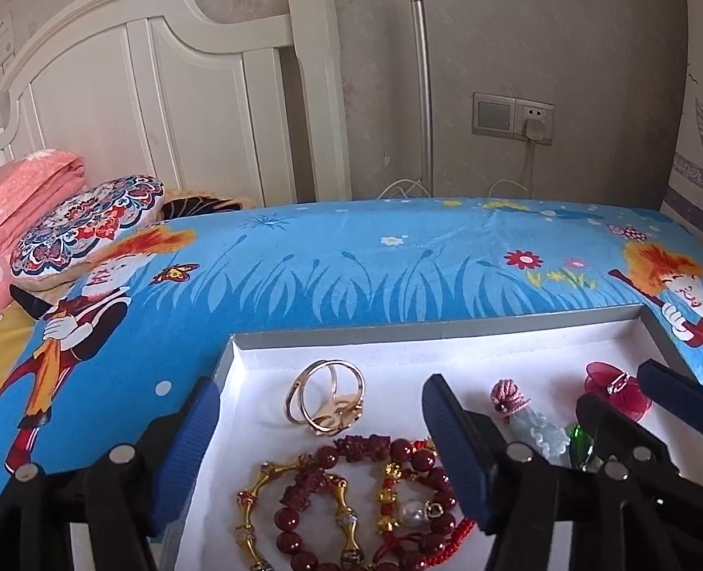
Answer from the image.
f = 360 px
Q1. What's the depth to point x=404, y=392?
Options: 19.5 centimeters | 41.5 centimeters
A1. 19.5 centimeters

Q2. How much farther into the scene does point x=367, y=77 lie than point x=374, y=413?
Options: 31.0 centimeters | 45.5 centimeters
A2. 45.5 centimeters

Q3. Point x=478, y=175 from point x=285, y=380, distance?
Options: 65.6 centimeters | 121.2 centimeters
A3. 65.6 centimeters

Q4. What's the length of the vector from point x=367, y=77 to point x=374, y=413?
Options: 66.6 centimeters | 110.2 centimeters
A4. 66.6 centimeters

